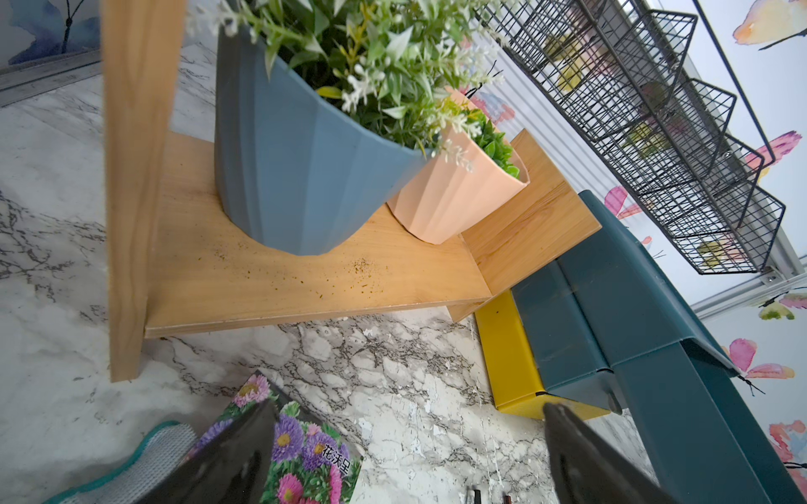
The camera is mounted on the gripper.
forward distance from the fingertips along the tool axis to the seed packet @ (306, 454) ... 6.0cm
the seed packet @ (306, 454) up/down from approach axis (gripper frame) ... down: 12.4cm
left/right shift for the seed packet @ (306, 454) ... left: 7.3cm
